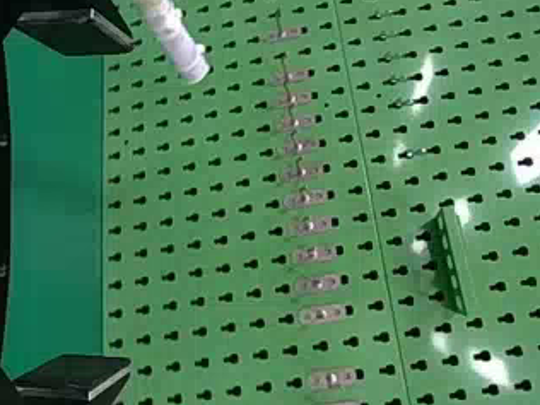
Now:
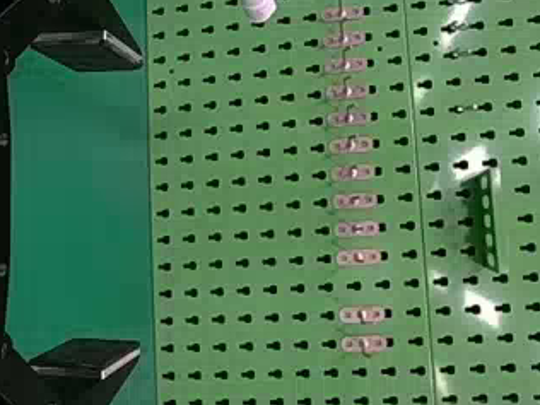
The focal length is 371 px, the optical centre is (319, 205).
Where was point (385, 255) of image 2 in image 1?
[350, 309]
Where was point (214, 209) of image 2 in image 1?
[169, 276]
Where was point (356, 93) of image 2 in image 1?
[307, 147]
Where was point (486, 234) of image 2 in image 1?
[451, 276]
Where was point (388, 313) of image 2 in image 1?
[360, 374]
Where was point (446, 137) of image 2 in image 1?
[400, 182]
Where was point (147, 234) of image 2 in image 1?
[98, 310]
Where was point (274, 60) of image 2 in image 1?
[226, 124]
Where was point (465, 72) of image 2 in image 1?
[410, 119]
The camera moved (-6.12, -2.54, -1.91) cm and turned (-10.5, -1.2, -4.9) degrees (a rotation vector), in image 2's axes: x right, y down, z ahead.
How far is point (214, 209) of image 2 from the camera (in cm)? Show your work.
Match in image 1: (169, 276)
Lens distortion: small
Corrected for the turn = (169, 276) rotated by (10.5, 1.2, 4.9) degrees = (178, 195)
Shift in x = 178 - 214 = -36 px
Pixels from centre = 178 - 319 = -141 px
Depth = (focal length · move right - pixels from centre · move ahead) / shift = (371 · (-6.12) - (-141) · (-1.91)) / (-36) = (-2270.52 - 269.31) / (-36) = -2539.83 / (-36) = 70.6 cm
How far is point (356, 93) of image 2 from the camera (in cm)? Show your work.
Match in image 1: (307, 147)
Lens distortion: small
Corrected for the turn = (307, 147) rotated by (10.5, 1.2, 4.9) degrees = (323, 74)
Shift in x = 323 - 356 = -33 px
Pixels from centre = 323 - 319 = 4 px
Depth = (focal length · move right - pixels from centre · move ahead) / shift = (371 · (-6.12) - 4 · (-1.91)) / (-33) = (-2270.52 - (-7.64)) / (-33) = -2262.88 / (-33) = 68.6 cm
